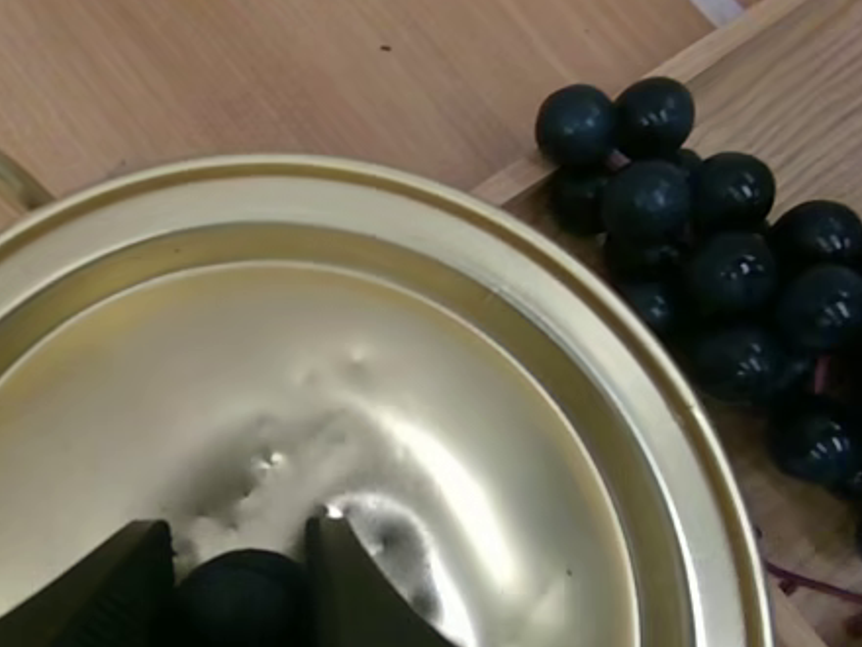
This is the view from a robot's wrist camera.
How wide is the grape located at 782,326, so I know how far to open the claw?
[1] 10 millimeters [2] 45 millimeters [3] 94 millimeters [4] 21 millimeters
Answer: 4
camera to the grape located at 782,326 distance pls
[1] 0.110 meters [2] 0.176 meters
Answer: 2
